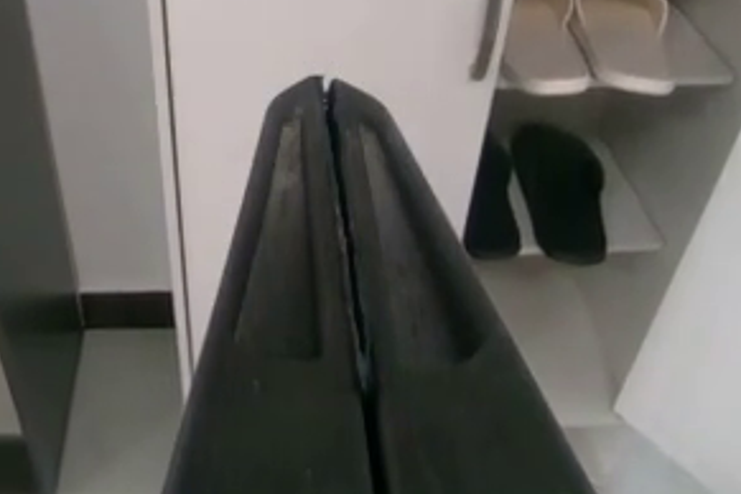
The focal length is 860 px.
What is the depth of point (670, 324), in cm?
82.8
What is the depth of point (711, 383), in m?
0.816
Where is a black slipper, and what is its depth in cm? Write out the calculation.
Pixel: (558, 166)
Edges: (524, 196), (598, 193)
Apparent size = √((598 − 524)² + (196 − 193)²) = 74 px
True size ≈ 7.5 cm
Distance from the camera = focal length × true size / apparent size = 860 × 7.5 / 74 = 87.2 cm
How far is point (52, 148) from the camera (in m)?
1.007
